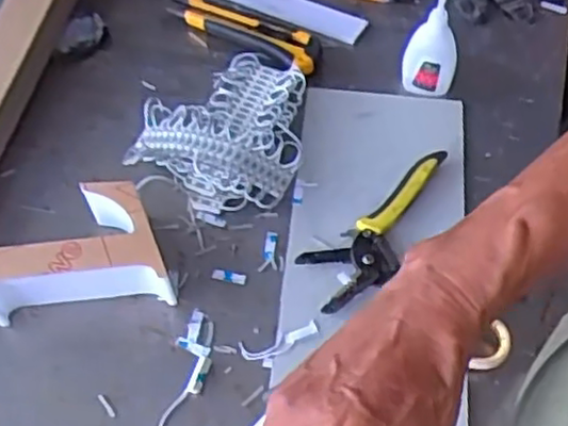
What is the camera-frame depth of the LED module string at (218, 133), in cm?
60.3
